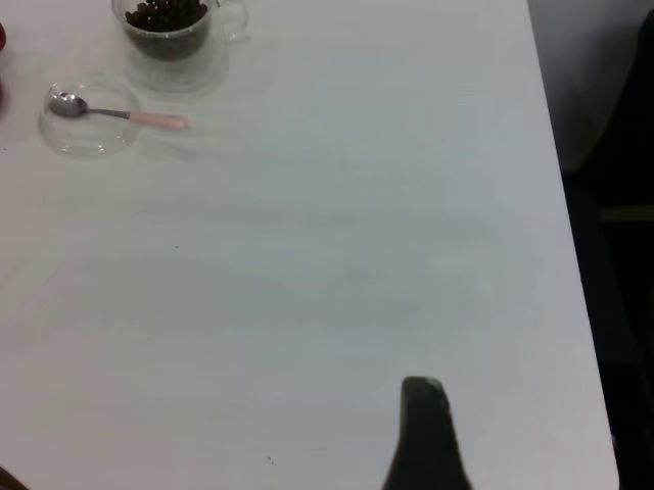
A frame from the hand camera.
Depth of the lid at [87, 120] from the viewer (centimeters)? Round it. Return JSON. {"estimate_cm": 56}
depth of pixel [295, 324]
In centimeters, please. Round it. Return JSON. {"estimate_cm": 48}
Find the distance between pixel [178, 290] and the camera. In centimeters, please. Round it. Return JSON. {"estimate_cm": 48}
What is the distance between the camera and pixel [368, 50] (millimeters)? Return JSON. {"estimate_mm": 617}
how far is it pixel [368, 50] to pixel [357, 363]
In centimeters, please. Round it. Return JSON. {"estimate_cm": 32}
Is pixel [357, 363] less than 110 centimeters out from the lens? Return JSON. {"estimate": true}
